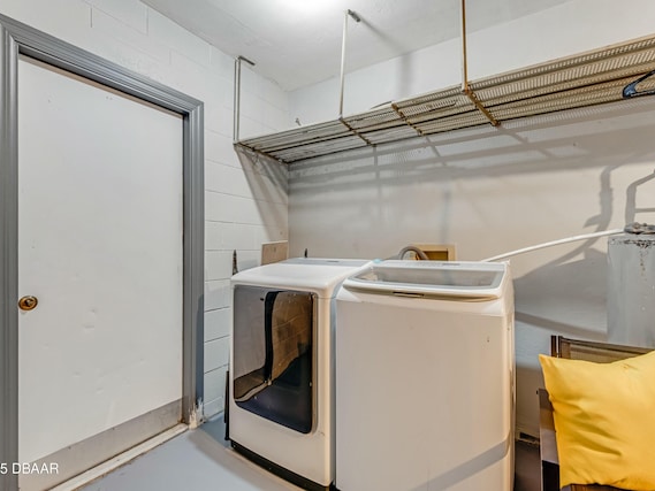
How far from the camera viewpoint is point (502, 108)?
5.88ft

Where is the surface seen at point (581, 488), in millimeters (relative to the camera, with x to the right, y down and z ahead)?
(785, 749, 955)

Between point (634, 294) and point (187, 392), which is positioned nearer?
point (634, 294)

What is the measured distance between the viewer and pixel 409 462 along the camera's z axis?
131 cm

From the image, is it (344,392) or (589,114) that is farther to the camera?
(589,114)

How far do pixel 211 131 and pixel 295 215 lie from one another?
39.3 inches

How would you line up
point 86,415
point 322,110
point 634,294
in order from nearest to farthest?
point 634,294
point 86,415
point 322,110

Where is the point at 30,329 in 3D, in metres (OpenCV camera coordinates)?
(-1.37, 0.39, 1.48)

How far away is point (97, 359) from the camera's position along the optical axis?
1703mm

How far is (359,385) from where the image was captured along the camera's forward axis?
4.69 ft

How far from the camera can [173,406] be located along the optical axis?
2066mm

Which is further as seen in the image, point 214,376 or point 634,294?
point 214,376

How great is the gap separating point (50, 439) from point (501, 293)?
2.17 metres

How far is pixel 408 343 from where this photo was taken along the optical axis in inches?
51.5

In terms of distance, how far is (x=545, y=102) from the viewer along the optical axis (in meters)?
1.70

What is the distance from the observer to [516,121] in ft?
6.38

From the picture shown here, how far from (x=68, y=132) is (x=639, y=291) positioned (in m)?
2.71

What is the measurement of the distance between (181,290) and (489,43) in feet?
8.36

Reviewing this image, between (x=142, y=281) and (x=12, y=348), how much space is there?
619 mm

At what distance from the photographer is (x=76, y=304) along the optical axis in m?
1.63

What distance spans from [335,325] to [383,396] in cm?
38

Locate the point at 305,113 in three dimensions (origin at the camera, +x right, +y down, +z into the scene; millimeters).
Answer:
(-189, -1163, 2777)

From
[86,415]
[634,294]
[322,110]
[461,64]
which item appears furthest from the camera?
[322,110]
